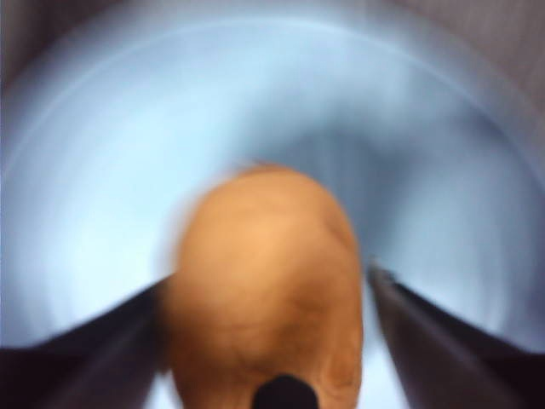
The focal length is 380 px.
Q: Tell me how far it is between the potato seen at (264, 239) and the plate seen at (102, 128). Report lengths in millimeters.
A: 73
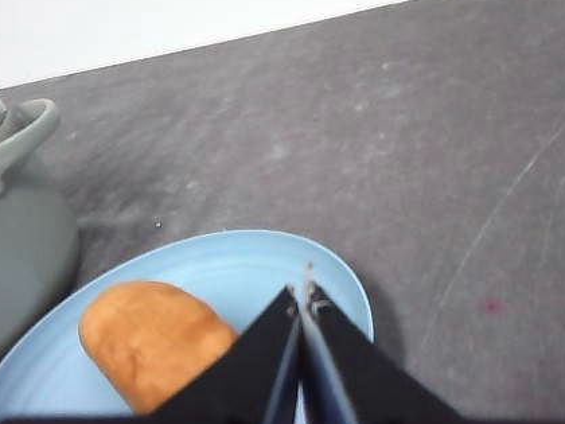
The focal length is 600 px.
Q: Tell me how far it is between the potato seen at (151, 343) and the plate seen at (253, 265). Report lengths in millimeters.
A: 107
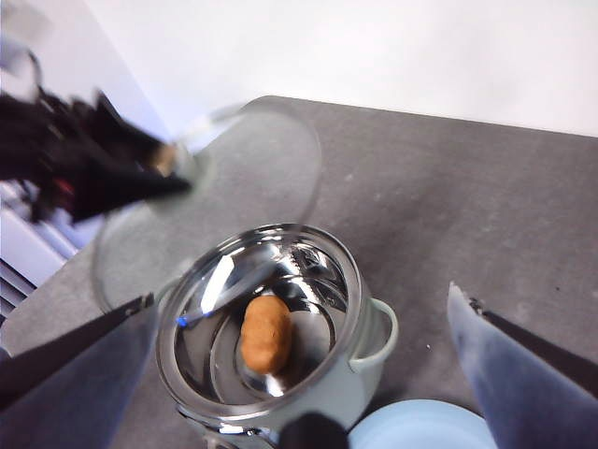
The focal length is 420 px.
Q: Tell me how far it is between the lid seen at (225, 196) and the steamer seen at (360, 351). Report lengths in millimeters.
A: 523
